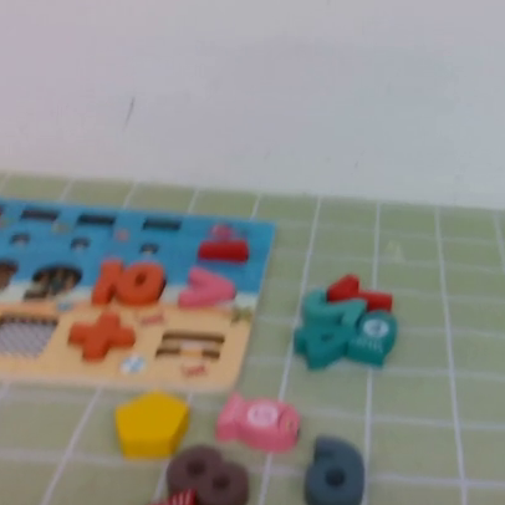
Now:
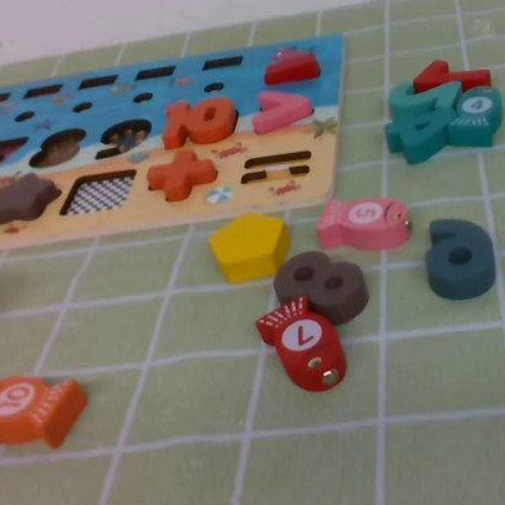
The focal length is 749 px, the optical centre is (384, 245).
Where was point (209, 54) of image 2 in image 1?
[150, 211]
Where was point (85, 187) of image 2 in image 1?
[7, 324]
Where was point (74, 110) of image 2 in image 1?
[12, 238]
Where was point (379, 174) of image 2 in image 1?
[281, 374]
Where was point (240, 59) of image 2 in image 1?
[179, 224]
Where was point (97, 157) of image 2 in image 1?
[25, 296]
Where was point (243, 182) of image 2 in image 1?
[157, 354]
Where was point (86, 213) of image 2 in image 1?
[3, 353]
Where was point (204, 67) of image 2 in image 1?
[144, 225]
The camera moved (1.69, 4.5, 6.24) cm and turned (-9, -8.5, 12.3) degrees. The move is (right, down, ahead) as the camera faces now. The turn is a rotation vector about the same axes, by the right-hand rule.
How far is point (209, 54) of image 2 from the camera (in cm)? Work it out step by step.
Match in image 1: (150, 211)
Lens distortion: small
Corrected for the turn = (150, 211) rotated by (9, 8.5, -12.3) degrees = (250, 134)
Disparity in y = 134 - 54 = 80 px
Pixels from centre = 134 - 245 = -111 px
Depth = (focal length · move down - pixels from centre · move ahead) / disparity = (749 · 4.5 - (-111) · 6.24) / 80 = (3370.5 - (-692.64)) / 80 = 4063.14 / 80 = 50.8 cm
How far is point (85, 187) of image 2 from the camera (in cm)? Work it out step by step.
Match in image 1: (7, 324)
Lens distortion: small
Corrected for the turn = (7, 324) rotated by (9, 8.5, -12.3) degrees = (151, 267)
Disparity in y = 267 - 187 = 80 px
Pixels from centre = 267 - 245 = 22 px
Depth = (focal length · move down - pixels from centre · move ahead) / disparity = (749 · 4.5 - 22 · 6.24) / 80 = (3370.5 - 137.28) / 80 = 3233.22 / 80 = 40.4 cm
